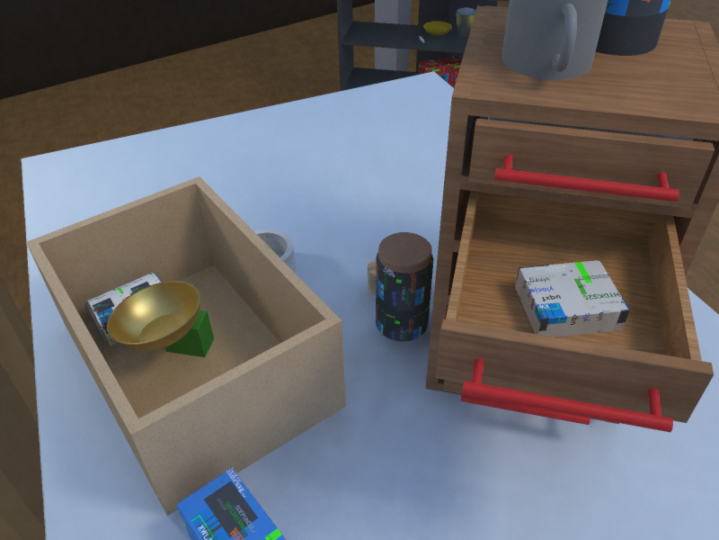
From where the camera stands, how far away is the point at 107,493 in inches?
30.75

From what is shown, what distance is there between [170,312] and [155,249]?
0.443ft

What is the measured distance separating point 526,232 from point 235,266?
46.2cm

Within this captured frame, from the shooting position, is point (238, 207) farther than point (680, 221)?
Yes

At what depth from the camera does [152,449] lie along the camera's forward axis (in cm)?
67.7

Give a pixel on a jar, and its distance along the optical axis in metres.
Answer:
(403,286), 0.872 metres

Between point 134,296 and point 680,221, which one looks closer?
point 680,221

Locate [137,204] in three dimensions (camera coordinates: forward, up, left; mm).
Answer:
(933, 95, 324)

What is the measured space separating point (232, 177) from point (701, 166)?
2.987 feet

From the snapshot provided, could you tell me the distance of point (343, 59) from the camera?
7.588 feet

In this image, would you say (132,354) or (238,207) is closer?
(132,354)

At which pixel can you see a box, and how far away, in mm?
(571, 299), 592 mm

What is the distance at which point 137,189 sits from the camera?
1256 millimetres

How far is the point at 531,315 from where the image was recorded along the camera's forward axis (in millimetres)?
602

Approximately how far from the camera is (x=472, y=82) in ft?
2.018

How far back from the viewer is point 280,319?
0.904 m

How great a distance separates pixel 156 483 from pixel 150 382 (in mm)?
217

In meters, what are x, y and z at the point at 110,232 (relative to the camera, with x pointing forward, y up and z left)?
(0.928, 0.054, 0.362)

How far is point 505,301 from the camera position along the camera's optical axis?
63.0cm
